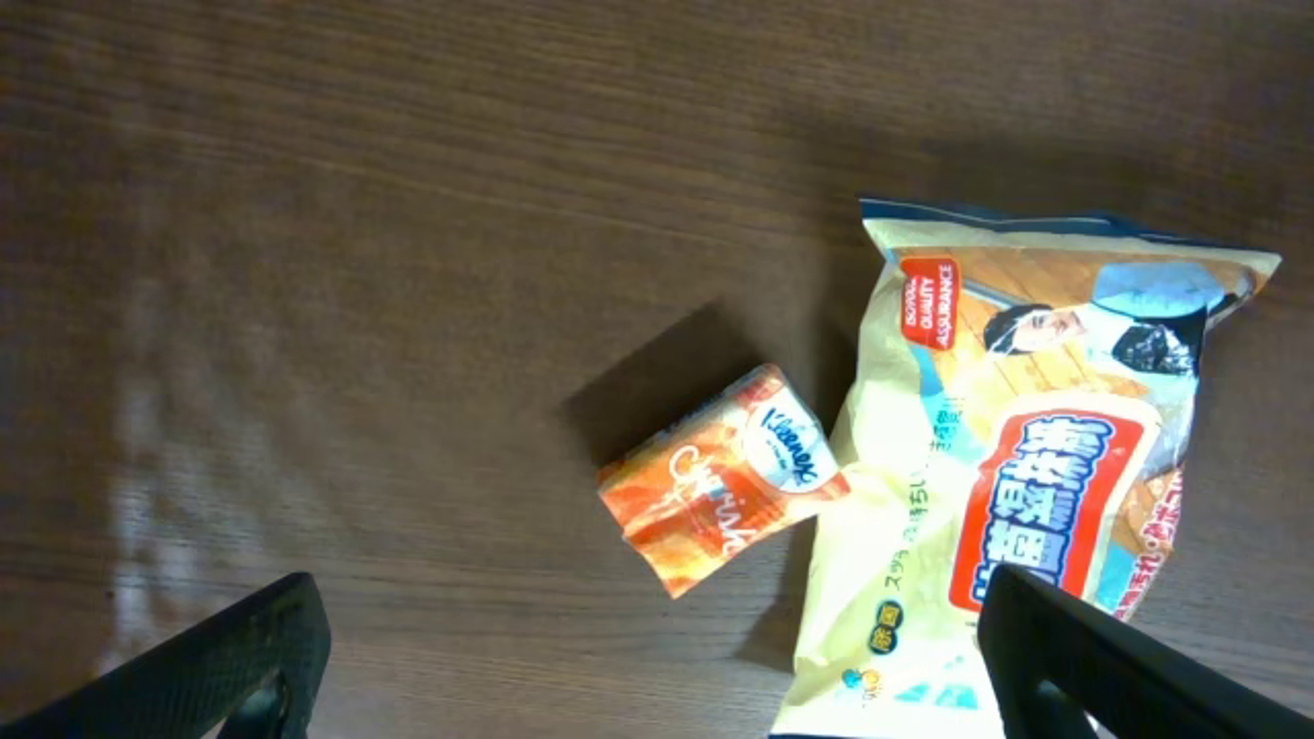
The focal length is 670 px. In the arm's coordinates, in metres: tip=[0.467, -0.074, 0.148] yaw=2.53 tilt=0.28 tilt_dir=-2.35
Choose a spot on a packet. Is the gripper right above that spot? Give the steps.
Packet: at (1011, 434)
Where the gripper would land: (635, 386)
Gap right in the picture ≈ 0.125 m
Gap up in the picture ≈ -0.009 m
Picture right, in the arm's axes = (cos(yaw), sin(yaw)) = (cos(2.53), sin(2.53)) = (-0.819, 0.574)
Picture up, in the arm's axes = (-sin(yaw), cos(yaw)) = (-0.574, -0.819)
Move = gap right * picture right + gap up * picture up = 0.125 * (-0.819, 0.574) + (-0.009) * (-0.574, -0.819) = (-0.097, 0.079) m
Target = tip + move = (0.467, -0.074) + (-0.097, 0.079) = (0.370, 0.005) m
Distance to move = sqrt((-0.097)^2 + 0.079^2) = 0.125 m
Lined up (within 0.02 m)? 0.125 >= 0.02, so no
